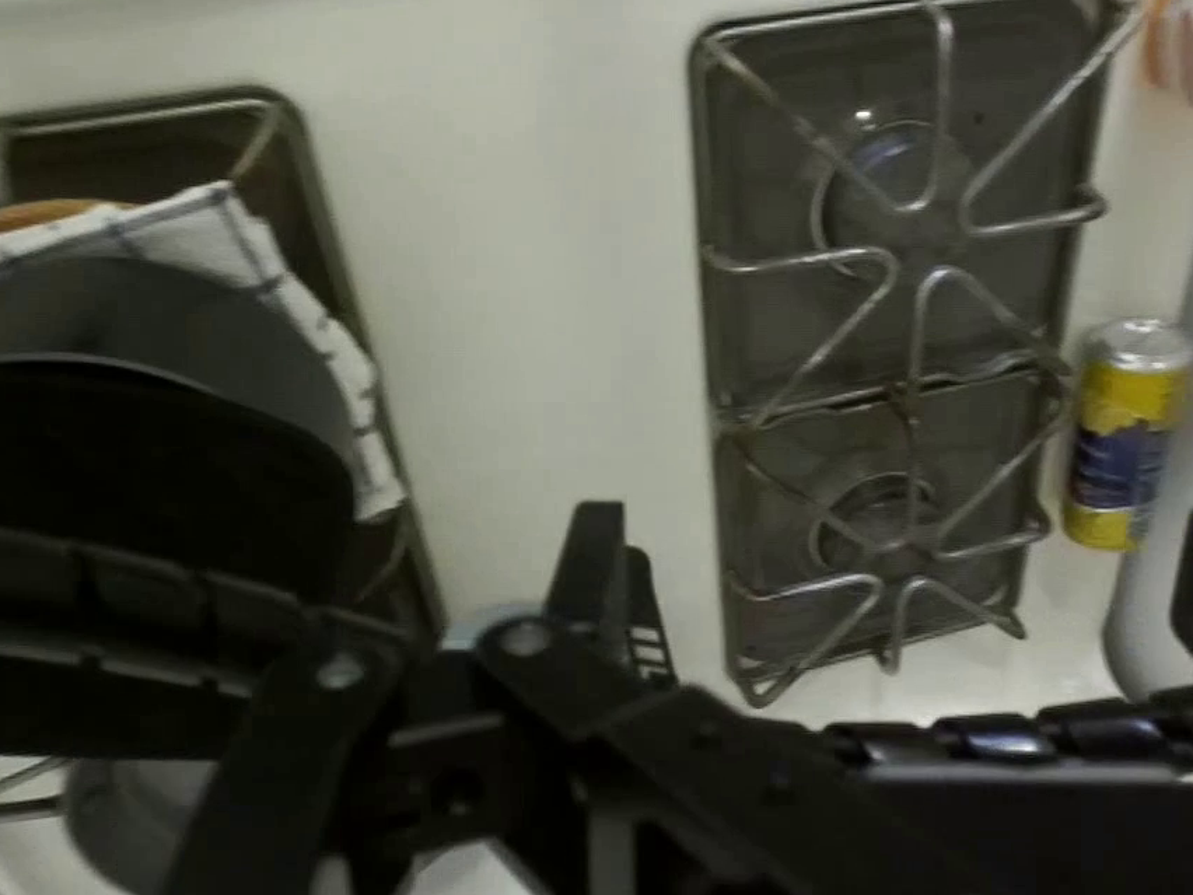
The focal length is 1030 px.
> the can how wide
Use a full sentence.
The estimated width of the can is 51 mm.
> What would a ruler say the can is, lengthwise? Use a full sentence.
At full length, the can measures close to 149 mm.
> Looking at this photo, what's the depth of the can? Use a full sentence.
The depth of the can is 585 mm.
